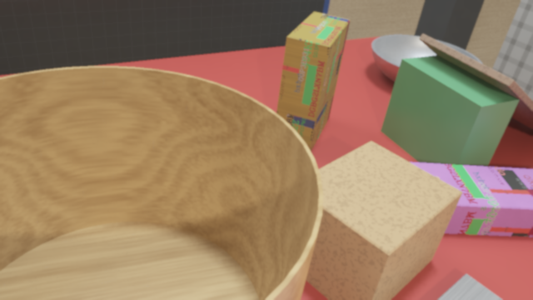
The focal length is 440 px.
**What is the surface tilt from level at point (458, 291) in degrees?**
0 degrees.

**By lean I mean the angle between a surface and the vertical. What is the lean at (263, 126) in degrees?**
0 degrees.

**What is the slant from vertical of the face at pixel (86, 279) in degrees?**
90 degrees.

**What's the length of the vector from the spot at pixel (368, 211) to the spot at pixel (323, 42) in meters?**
0.143 m.

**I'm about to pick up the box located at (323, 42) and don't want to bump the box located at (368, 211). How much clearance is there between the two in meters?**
0.065 m.

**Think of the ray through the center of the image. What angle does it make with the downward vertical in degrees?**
56 degrees.

